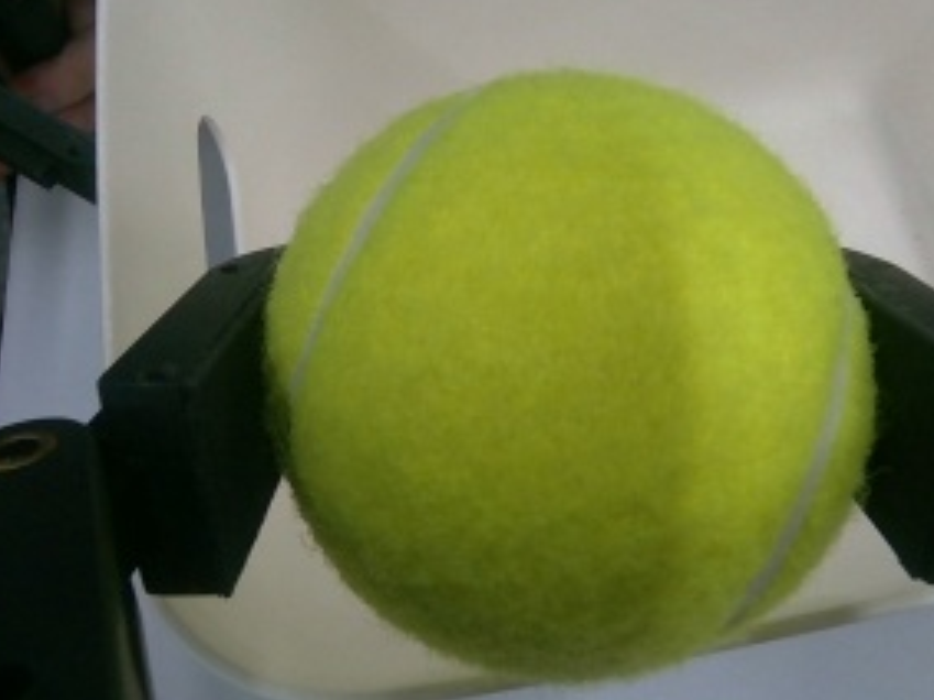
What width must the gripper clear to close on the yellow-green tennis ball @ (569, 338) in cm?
around 6.1cm
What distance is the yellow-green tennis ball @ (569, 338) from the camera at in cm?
around 6.4cm
